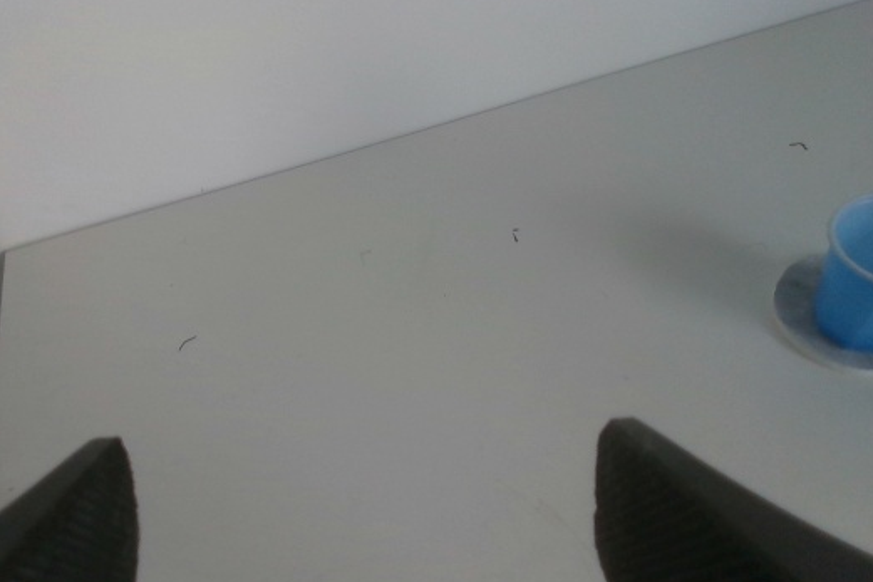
### In the left-right direction, how far is the cup at (x=857, y=297) from the fingers? (Unit: metres)
right 0.280 m

### How far forward along the tool axis does the cup at (x=857, y=297) sit relative to the gripper's fingertips? (Unit: metres)
0.293 m

